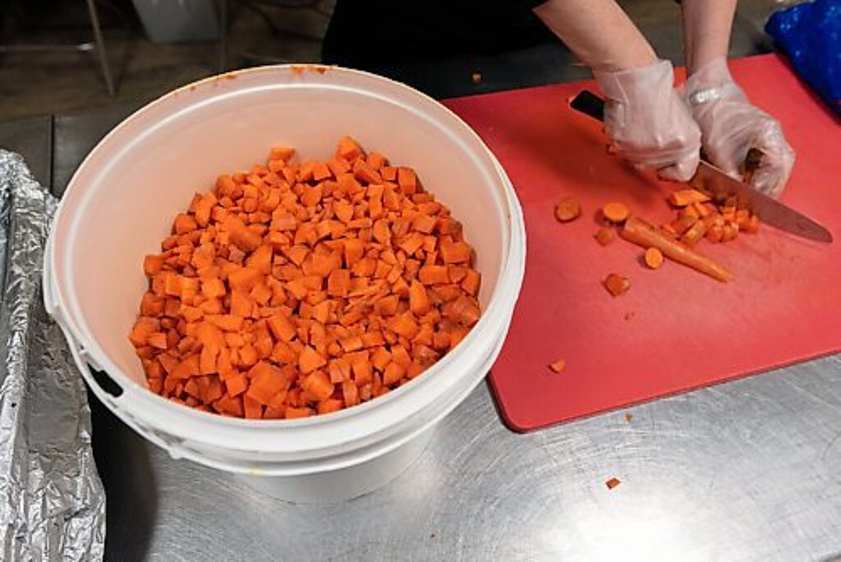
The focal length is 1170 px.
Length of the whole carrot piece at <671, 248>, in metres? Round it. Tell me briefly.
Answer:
0.11 meters, roughly.
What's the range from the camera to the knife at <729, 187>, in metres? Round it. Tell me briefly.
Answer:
Maybe 1.09 meters.
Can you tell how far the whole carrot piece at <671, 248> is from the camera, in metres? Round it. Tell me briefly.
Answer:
Approximately 1.06 meters.
